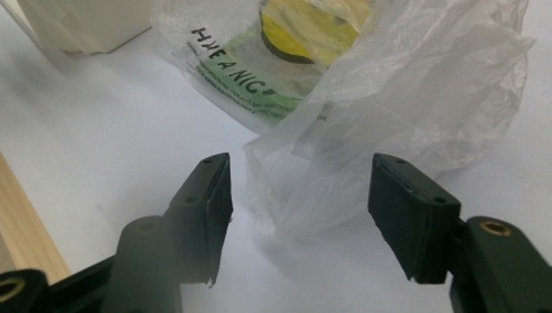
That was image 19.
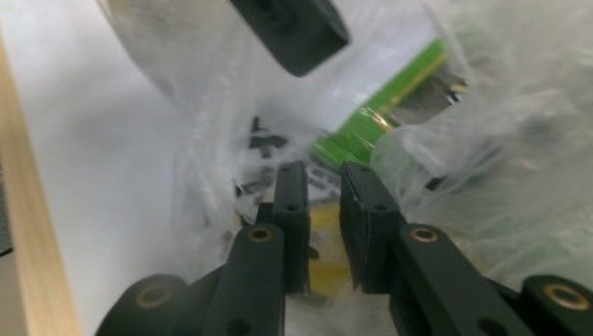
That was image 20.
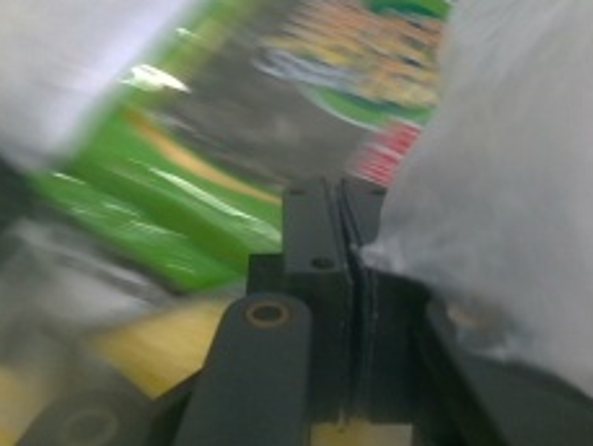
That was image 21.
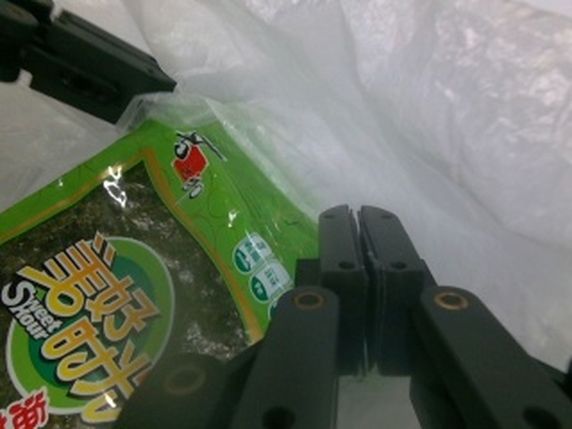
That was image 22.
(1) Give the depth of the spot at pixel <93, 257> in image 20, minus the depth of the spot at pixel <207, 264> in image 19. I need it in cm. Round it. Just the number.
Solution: 8
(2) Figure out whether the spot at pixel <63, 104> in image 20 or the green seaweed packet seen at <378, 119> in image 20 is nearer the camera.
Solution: green seaweed packet seen at <378, 119> in image 20
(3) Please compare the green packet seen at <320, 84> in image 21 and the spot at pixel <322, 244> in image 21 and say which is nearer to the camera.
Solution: spot at pixel <322, 244> in image 21
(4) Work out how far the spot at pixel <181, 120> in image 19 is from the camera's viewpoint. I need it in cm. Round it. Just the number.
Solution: 24
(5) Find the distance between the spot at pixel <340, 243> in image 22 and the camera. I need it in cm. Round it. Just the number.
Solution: 8
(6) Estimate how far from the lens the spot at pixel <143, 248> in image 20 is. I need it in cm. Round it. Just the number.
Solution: 15
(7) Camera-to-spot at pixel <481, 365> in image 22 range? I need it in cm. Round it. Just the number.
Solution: 5
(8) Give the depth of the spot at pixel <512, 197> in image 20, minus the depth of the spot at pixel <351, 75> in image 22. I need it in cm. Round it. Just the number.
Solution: -6
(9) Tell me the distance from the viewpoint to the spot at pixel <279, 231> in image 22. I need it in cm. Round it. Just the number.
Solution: 10
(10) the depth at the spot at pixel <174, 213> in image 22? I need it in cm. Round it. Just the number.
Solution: 11
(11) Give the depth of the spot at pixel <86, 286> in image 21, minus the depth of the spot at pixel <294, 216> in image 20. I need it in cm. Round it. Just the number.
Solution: 6
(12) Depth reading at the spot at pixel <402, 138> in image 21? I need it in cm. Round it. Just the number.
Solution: 13
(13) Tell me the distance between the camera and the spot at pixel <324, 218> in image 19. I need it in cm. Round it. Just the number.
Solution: 18
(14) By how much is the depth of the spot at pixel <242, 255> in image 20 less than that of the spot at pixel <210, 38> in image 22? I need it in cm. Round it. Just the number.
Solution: 12
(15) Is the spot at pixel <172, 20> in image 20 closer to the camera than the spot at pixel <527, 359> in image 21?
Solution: No
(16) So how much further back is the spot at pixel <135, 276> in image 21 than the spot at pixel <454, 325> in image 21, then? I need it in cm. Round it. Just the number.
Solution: 7
